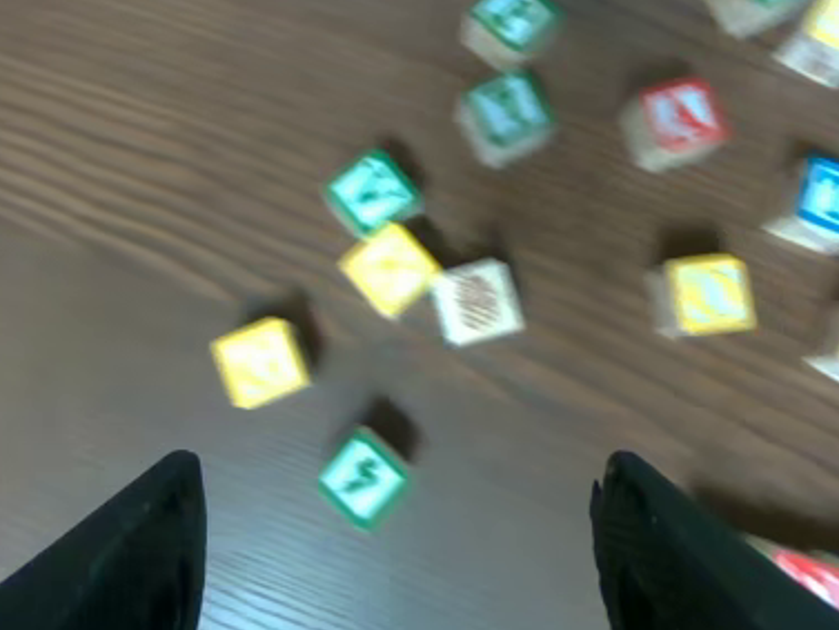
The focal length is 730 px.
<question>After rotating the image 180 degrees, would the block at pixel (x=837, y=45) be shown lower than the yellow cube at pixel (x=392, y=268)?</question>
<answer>yes</answer>
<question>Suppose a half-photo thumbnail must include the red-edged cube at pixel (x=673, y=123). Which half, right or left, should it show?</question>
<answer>right</answer>
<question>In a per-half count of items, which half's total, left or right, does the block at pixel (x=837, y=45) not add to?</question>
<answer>left</answer>
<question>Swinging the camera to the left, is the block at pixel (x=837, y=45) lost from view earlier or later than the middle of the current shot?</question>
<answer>earlier</answer>
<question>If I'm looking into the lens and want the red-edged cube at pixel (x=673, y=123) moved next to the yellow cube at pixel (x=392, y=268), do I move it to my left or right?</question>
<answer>right</answer>
